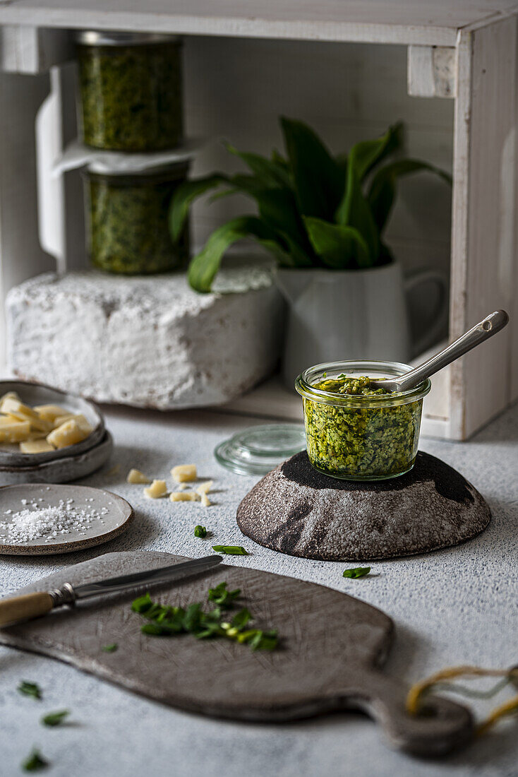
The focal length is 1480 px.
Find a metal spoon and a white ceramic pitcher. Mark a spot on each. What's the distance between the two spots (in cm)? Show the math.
Metal spoon: pixel (446, 354), depth ≈ 95.8 cm
White ceramic pitcher: pixel (354, 315), depth ≈ 119.0 cm
Gap in the image plane ≈ 5.7 cm
Depth gap = 119.0 - 95.8 = 23.2 cm
Distance = √(gap in the image plane² + depth gap²) = √(5.7² + 23.2²) = 23.9 cm
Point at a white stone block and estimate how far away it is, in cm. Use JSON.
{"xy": [146, 335], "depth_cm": 115.8}
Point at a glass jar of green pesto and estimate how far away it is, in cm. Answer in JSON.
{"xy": [360, 420], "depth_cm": 95.2}
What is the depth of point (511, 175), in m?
1.156
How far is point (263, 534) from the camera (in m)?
0.974
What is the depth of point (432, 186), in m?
1.313
